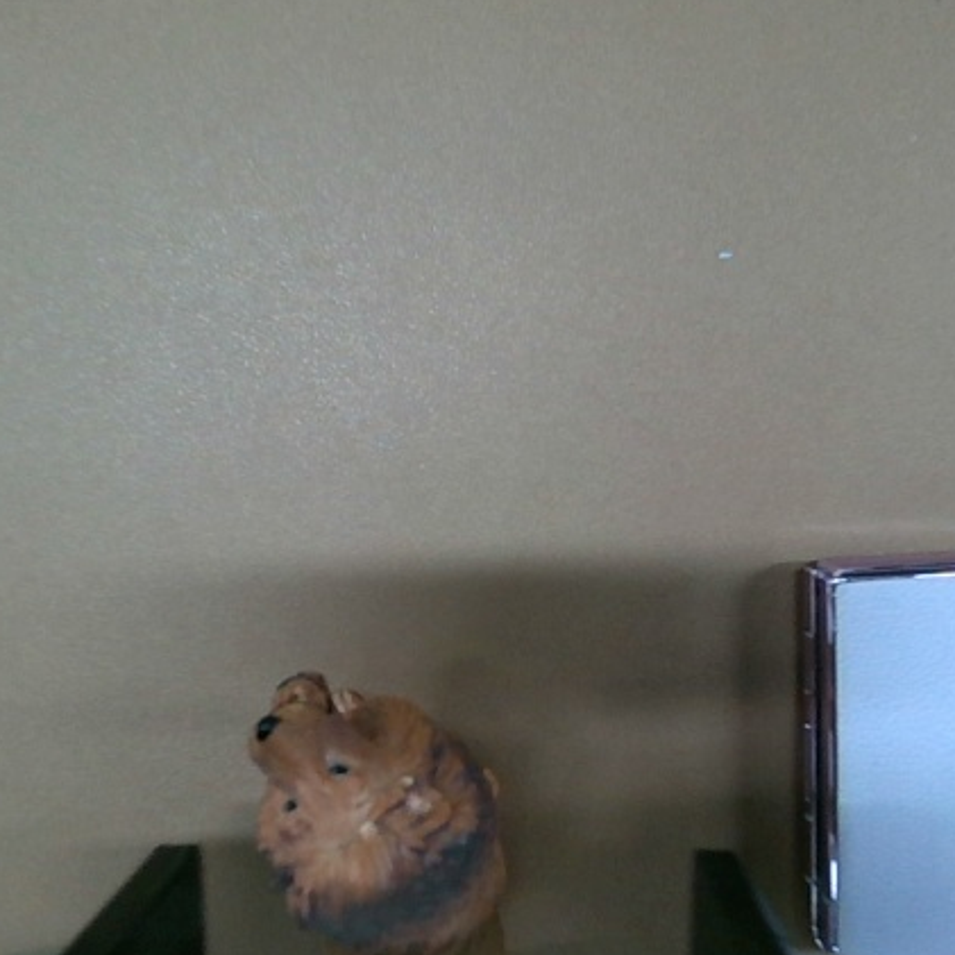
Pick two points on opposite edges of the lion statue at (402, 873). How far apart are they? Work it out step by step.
Real span ≈ 3.5 cm
Opposite edges: (281, 883), (507, 865)
Span in the image = √((507 - 281)² + (883 - 865)²) = 227 px
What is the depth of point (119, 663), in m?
0.181
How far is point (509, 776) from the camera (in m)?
0.188
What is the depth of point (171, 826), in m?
0.185
